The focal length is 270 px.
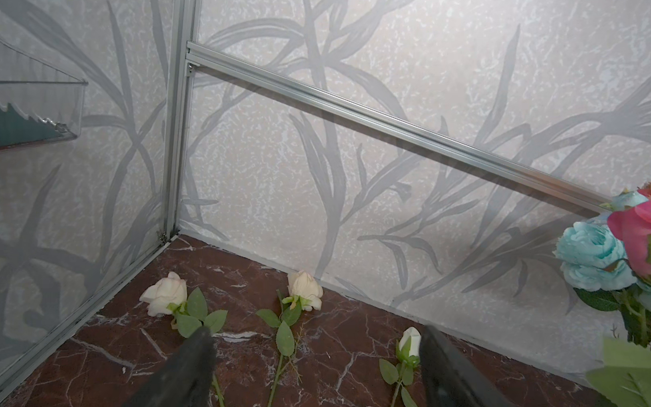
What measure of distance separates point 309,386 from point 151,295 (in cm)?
29.9

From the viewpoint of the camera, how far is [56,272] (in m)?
0.415

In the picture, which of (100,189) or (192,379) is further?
(100,189)

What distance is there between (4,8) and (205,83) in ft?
0.983

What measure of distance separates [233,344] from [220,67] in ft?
1.538

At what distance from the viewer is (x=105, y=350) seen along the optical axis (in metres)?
0.401

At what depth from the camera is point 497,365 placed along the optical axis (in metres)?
0.641

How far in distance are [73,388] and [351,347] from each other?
1.418ft

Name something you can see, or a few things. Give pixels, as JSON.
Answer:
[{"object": "white bud", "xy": [414, 338]}]

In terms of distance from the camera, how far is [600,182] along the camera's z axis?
539 millimetres

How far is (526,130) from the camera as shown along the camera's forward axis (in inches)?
20.25

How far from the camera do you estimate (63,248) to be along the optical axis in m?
0.412

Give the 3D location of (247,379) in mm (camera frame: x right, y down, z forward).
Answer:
(-125, 260, 437)

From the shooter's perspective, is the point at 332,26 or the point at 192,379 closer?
the point at 192,379

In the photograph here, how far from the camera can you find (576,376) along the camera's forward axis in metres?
0.700

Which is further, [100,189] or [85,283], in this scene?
[85,283]

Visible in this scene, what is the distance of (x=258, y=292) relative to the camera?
0.580 m

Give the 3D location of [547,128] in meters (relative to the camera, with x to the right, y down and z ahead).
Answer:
(0.412, -0.132, 0.509)
